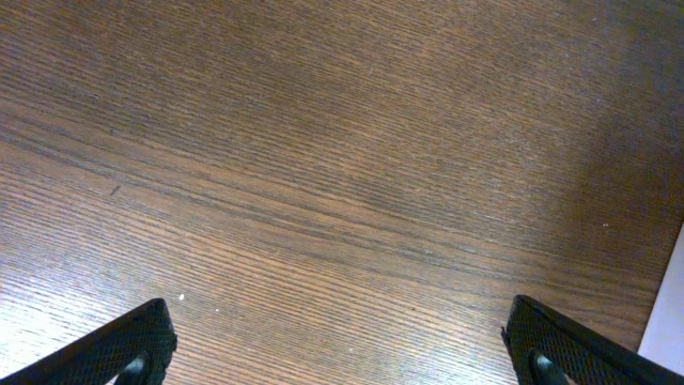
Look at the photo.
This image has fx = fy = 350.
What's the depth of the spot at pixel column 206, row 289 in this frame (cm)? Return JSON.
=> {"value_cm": 16.5}
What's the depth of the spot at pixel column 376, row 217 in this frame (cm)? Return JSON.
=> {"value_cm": 16.8}
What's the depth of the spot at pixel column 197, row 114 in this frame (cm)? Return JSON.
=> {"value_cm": 16.4}
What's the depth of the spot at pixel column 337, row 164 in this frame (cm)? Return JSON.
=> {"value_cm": 16.7}
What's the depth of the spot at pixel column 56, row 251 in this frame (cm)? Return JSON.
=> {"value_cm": 16.2}
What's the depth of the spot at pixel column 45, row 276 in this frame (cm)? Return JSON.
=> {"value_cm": 16.1}
